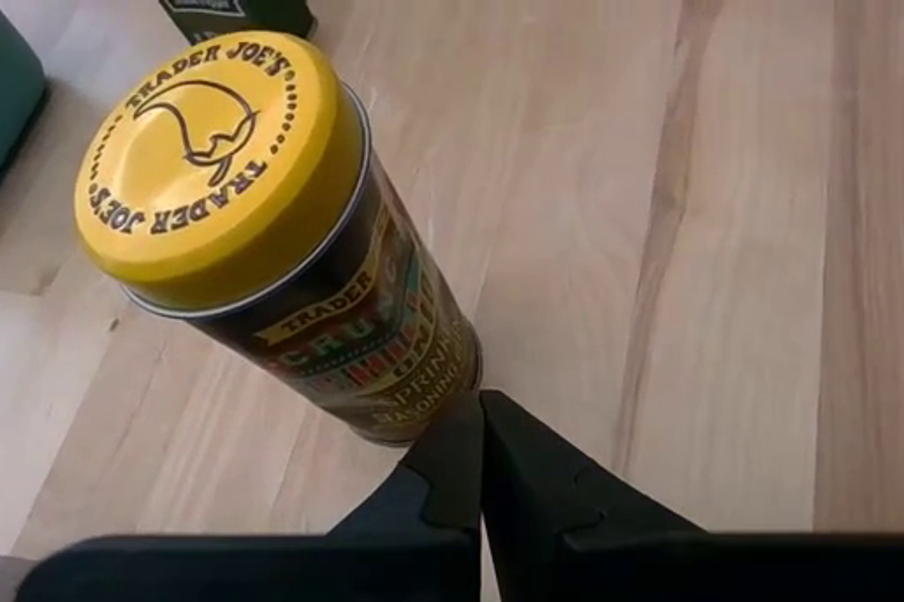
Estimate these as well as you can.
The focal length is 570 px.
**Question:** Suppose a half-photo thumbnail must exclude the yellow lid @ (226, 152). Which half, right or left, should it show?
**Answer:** Right

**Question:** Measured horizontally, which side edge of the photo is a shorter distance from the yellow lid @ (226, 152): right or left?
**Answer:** Left

